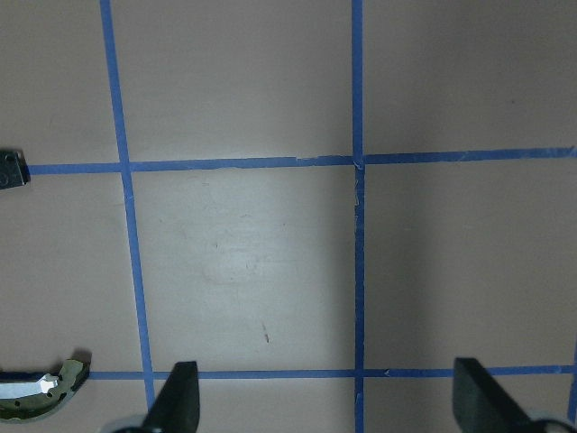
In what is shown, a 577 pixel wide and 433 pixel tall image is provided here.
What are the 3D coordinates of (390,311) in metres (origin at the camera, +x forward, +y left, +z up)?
(0.455, -0.109, -0.102)

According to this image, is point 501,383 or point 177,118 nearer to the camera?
point 177,118

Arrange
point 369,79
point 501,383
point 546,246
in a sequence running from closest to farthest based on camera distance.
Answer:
1. point 369,79
2. point 546,246
3. point 501,383

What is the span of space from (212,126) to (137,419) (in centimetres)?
35.2

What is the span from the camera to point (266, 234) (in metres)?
0.44

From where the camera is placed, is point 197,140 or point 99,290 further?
point 99,290

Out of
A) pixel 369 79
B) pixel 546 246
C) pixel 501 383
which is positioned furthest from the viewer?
pixel 501 383

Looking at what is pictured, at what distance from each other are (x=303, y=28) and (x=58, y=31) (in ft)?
0.78

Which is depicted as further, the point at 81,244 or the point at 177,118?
the point at 81,244

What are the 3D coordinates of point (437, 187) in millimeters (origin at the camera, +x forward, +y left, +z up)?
(426, -149, 32)

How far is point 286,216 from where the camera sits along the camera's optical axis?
17.20 inches

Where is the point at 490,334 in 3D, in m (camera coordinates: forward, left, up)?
(0.457, -0.219, -0.127)

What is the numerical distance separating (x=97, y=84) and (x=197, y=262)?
0.676 ft

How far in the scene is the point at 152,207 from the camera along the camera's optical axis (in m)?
0.44

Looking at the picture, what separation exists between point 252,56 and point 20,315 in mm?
383

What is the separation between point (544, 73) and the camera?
39.9 centimetres

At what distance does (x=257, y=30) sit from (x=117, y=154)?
187 mm

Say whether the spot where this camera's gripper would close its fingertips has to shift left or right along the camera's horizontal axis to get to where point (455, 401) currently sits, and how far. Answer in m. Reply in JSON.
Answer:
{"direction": "right", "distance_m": 0.044}

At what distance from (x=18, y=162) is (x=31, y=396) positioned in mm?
255

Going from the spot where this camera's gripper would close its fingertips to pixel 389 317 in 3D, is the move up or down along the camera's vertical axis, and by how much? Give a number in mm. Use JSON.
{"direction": "down", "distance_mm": 50}

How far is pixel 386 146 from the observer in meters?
0.42

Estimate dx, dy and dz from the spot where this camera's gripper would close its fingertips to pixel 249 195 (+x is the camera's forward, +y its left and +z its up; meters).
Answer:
(0.273, 0.056, 0.081)

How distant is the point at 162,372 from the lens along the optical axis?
47.9 centimetres

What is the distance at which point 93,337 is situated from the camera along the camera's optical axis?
47.3cm

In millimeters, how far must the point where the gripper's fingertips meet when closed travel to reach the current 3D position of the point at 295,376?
337

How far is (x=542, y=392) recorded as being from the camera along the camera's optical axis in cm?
47.0

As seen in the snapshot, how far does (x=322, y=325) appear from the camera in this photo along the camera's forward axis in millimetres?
461
